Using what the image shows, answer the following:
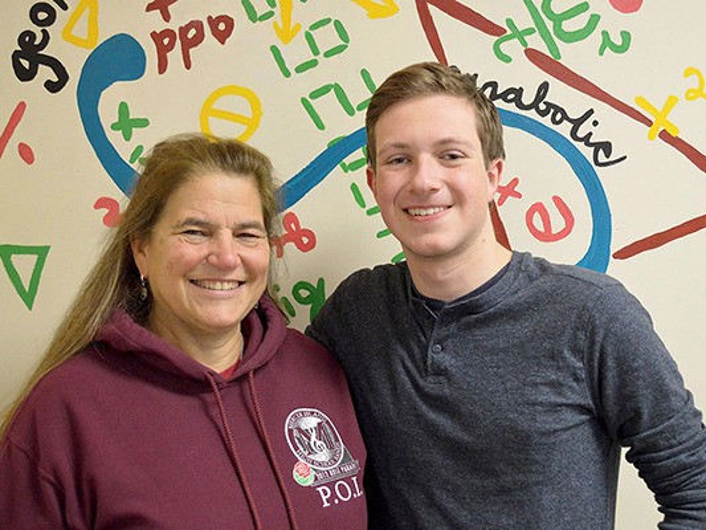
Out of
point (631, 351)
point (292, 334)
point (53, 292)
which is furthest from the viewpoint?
point (53, 292)

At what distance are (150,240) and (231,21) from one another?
0.54 m

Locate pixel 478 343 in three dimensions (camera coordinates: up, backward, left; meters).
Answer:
(-0.13, -1.19, -0.20)

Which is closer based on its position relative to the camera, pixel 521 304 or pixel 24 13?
pixel 521 304

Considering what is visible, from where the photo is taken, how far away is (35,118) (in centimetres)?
159

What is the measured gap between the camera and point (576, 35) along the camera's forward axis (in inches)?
54.3

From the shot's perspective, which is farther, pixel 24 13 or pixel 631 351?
pixel 24 13

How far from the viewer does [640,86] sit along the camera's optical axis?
1.36m

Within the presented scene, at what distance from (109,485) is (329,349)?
48cm

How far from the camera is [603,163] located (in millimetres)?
1384

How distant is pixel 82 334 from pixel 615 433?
0.87 metres

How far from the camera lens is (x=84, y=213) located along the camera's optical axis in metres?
1.59

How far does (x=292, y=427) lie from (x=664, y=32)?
0.96m

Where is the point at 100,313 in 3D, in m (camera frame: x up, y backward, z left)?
(-0.08, -1.24, 0.42)

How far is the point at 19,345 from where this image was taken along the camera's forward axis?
63.9 inches

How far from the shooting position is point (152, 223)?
4.03ft

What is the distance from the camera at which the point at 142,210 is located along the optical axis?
1231 millimetres

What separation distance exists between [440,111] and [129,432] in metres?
0.68

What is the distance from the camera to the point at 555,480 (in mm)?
1148

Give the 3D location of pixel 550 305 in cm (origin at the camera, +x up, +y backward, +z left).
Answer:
(-6, -117, -31)

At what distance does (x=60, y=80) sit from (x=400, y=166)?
82 cm

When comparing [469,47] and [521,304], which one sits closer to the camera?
[521,304]

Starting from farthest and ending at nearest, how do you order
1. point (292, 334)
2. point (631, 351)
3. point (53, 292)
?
point (53, 292)
point (292, 334)
point (631, 351)
